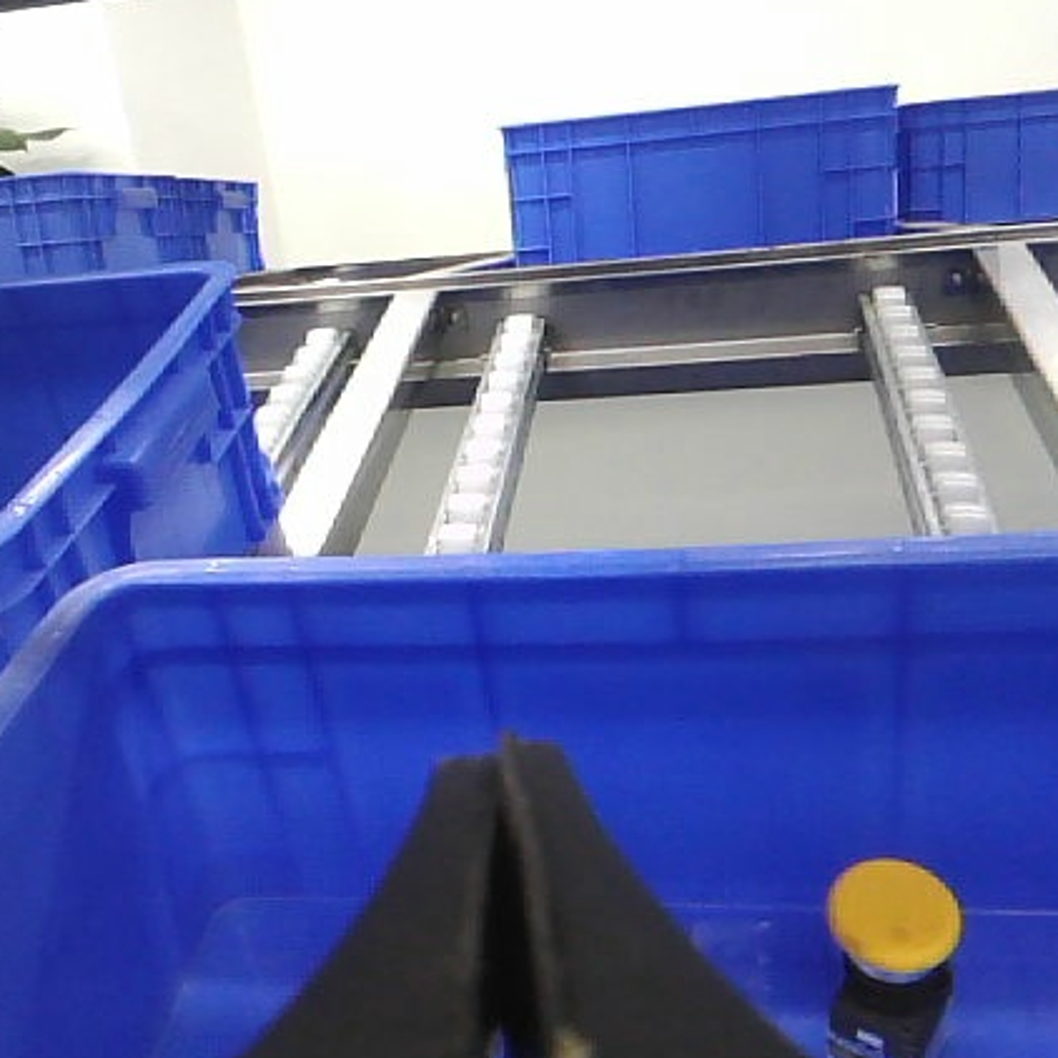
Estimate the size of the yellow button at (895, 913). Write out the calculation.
True size ~ 3.5 cm
Edge pixels: (888, 972), (902, 860)
Size in pixels = sqrt((902 - 888)**2 + (972 - 860)**2) = 113 px
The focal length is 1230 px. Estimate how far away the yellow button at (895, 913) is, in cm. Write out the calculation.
Distance = focal length * true size / size in pixels = 1230 * 3.5 / 113 = 38.1 cm
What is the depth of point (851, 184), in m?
1.388
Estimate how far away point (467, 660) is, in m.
0.433
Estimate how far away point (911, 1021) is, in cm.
38.9
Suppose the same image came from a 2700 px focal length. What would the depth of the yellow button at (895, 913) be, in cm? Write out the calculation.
Distance = focal length * true size / size in pixels = 2700 * 3.5 / 113 = 83.6 cm
